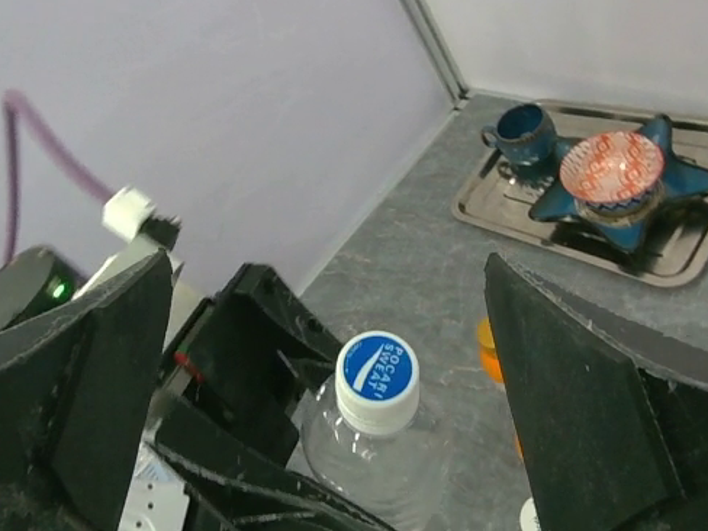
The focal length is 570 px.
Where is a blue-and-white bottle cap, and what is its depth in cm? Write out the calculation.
Location: (377, 366)
Endpoints: (377, 331), (377, 434)
Size in the image = 434 - 331 = 103 px
Real size ~ 3.7 cm
Depth = focal length * real size / size in the image = 570 * 3.7 / 103 = 20.5 cm
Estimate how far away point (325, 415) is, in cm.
23.8
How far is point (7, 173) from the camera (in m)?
0.694
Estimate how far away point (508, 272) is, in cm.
13.0
